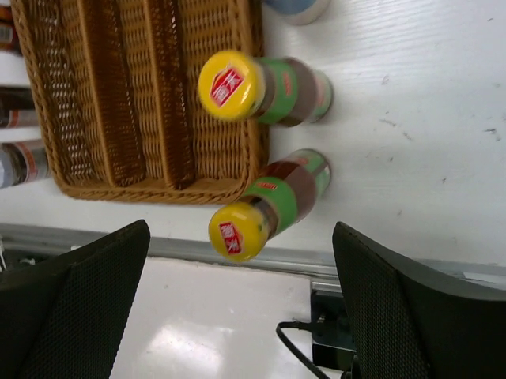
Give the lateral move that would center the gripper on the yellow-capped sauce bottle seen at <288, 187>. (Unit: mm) 31 millimetres right.
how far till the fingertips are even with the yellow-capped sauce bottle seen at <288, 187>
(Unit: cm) 5.9 centimetres ahead.
